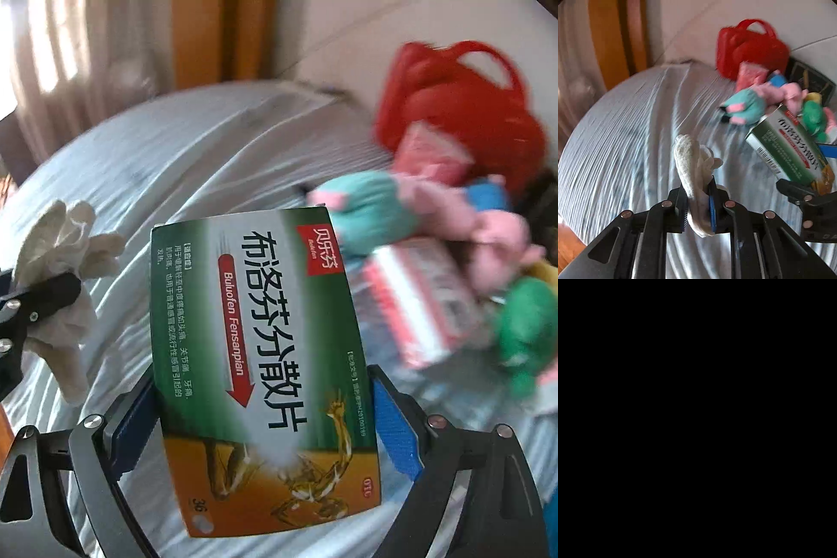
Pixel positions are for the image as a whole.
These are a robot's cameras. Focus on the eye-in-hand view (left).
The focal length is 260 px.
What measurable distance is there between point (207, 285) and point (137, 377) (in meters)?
0.134

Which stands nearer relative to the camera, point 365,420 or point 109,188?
point 365,420

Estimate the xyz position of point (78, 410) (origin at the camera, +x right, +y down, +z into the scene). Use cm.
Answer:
(-16.3, 10.5, 15.0)

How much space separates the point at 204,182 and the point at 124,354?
21.5cm

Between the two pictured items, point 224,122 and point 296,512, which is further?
point 224,122

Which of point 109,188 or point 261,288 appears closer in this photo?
point 261,288

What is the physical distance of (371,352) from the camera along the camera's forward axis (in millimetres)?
215

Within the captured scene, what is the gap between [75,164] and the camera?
32.2cm

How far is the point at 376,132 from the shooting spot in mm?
400

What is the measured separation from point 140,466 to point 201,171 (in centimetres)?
32.8

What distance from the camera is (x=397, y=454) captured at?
0.069 meters

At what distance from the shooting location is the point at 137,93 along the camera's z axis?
86.3 centimetres

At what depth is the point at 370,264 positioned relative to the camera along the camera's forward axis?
258mm

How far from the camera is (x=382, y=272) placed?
0.786 feet

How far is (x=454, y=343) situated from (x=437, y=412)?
0.067 meters

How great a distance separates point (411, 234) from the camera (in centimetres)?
23.8

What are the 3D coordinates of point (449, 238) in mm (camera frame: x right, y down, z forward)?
(185, -46, 245)
